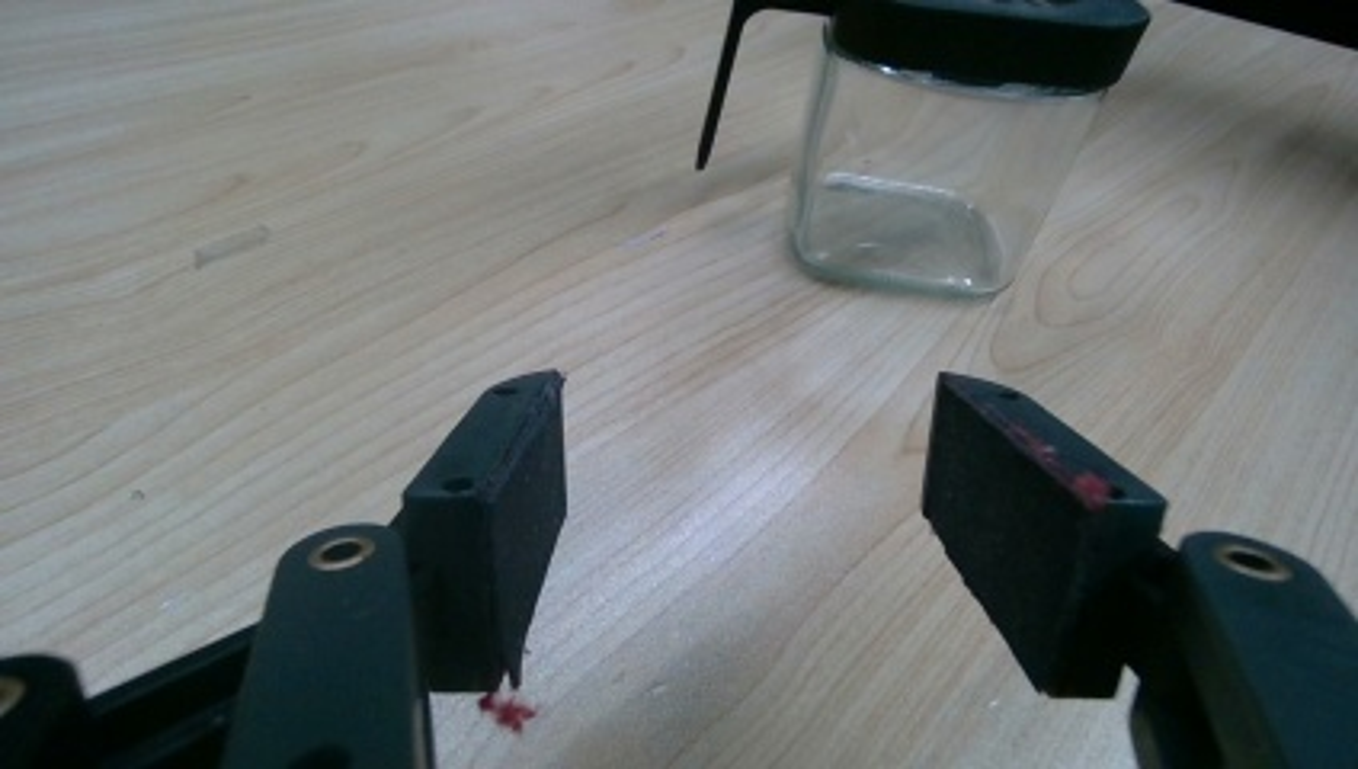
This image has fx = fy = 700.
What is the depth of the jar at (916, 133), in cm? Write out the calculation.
True size ≈ 7.1 cm
Edge pixels: (805, 119), (1076, 153)
Size in the image = √((1076 - 805)² + (153 - 119)²) = 273 px
Distance = focal length · true size / size in the image = 700 · 7.1 / 273 = 18.2 cm
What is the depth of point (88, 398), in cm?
16.5
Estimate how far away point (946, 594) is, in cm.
14.4
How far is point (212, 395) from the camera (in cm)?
16.8
